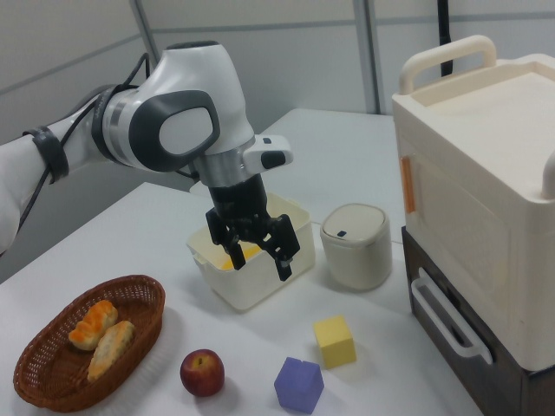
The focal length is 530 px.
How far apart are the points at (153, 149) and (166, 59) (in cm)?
11.5
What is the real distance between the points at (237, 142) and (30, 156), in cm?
24.1
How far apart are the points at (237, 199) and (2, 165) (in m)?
0.284
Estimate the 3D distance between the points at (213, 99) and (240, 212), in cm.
16.0
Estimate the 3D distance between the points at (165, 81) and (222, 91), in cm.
7.1
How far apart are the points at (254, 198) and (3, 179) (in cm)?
31.0
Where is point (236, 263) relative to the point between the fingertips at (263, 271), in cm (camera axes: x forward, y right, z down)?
1.5, -4.2, -1.0
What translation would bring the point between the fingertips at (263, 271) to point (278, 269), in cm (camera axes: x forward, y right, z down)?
-4.5, 2.4, -0.8
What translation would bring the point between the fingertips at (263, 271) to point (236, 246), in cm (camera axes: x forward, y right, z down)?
1.3, -4.2, -3.7
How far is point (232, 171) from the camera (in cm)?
67.7
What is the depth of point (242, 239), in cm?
77.1
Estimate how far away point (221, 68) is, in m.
0.632
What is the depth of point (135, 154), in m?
0.591
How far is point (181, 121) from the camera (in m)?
0.593
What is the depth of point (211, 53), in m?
0.622
